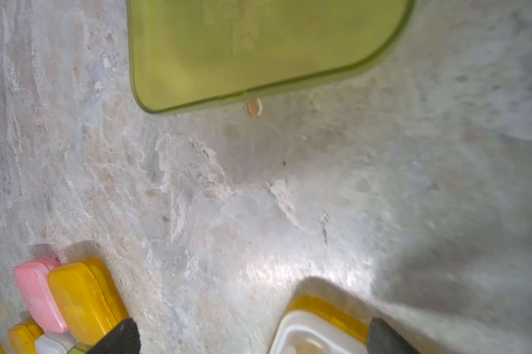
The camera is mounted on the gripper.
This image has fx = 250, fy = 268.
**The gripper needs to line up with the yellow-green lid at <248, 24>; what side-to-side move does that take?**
1 mm left

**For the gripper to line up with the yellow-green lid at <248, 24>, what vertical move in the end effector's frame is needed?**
97 mm up

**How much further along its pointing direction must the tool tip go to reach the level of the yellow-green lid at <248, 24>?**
roughly 50 mm

